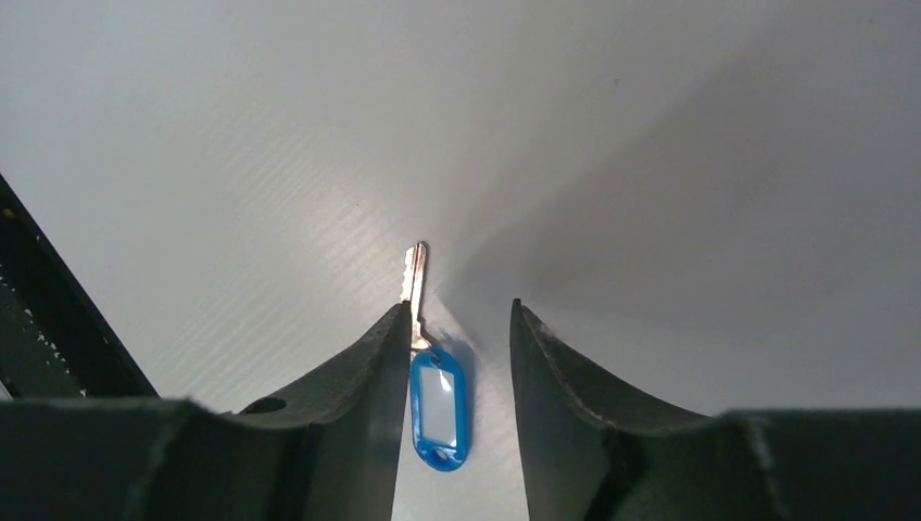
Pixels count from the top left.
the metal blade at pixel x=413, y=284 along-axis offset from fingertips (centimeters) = 1.9
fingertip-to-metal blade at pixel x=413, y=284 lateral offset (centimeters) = left: 1.7
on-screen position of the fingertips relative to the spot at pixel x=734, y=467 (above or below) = above
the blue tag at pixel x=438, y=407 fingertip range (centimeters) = 4.6
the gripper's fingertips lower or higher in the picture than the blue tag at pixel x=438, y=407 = higher
